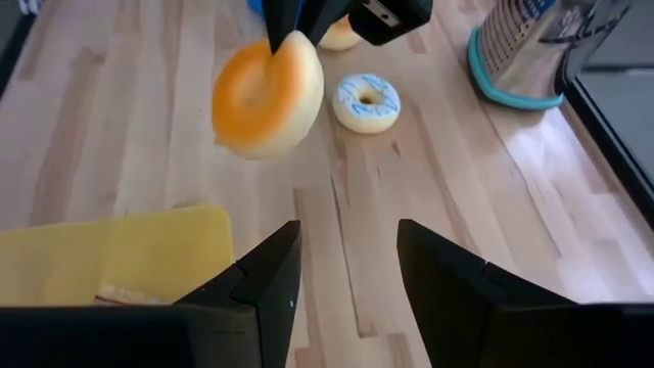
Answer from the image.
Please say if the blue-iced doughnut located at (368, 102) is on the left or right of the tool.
Right.
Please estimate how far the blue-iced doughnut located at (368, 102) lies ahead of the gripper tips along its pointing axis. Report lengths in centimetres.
32.2 centimetres.
